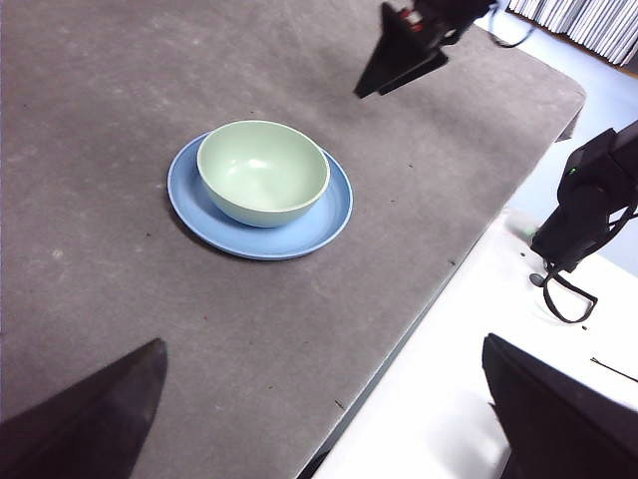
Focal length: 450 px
Increasing the gripper's distance from the blue plate at (297, 239) requires a lateral move to the right.
To align with the gripper, the bowl at (264, 174) must be shifted in the image frame to the right.
